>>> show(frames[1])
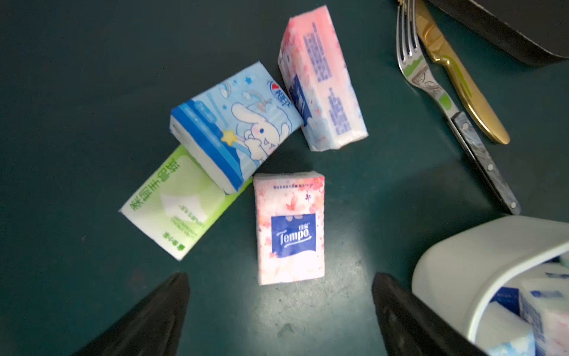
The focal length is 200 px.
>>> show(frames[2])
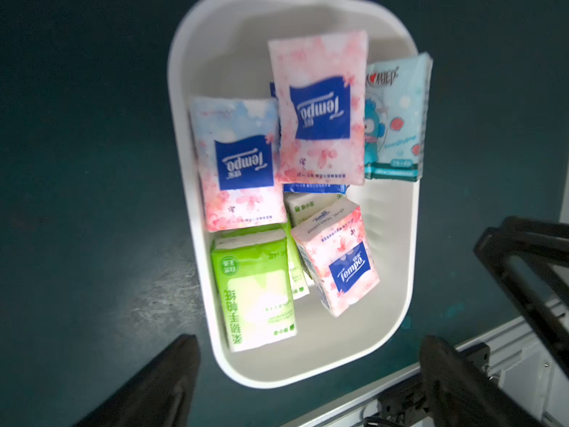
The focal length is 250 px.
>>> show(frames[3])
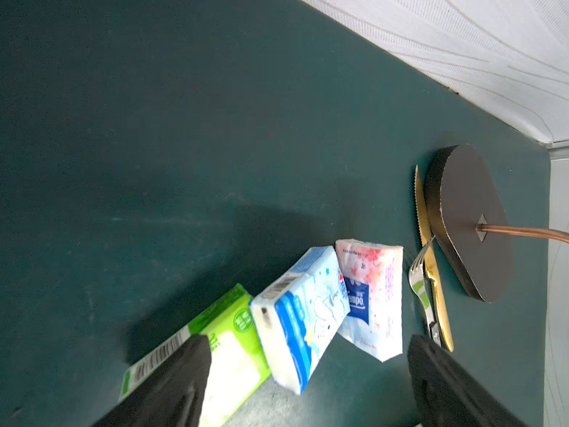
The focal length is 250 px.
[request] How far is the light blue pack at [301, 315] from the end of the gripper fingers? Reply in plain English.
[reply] Around 43 millimetres to the light blue pack at [301, 315].
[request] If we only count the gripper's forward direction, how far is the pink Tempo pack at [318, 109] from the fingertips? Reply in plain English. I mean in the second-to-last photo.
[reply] Around 75 millimetres to go.
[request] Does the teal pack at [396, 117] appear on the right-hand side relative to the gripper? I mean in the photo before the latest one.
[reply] Yes
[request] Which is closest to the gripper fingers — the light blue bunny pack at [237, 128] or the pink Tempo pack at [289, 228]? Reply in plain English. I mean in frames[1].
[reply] Should be the pink Tempo pack.
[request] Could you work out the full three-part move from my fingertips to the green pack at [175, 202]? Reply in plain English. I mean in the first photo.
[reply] I'd say 71 millimetres to the left, 12 millimetres up and 47 millimetres forward.
